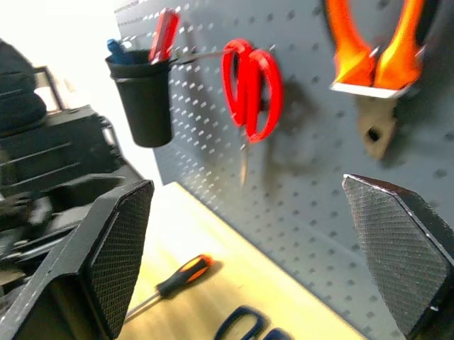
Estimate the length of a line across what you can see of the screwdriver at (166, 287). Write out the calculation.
True size ≈ 2.3 cm
Edges: (162, 282), (172, 296)
Apparent size = √((172 - 162)² + (296 - 282)²) = 17 px
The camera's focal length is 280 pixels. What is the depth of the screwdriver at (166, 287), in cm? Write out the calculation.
Depth = focal length × true size / apparent size = 280 × 2.3 / 17 = 37.9 cm
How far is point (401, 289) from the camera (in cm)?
7.2
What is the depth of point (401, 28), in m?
0.142
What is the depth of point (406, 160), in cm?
19.2
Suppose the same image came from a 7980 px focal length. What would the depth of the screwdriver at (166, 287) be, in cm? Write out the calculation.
Depth = focal length × true size / apparent size = 7980 × 2.3 / 17 = 1079.6 cm
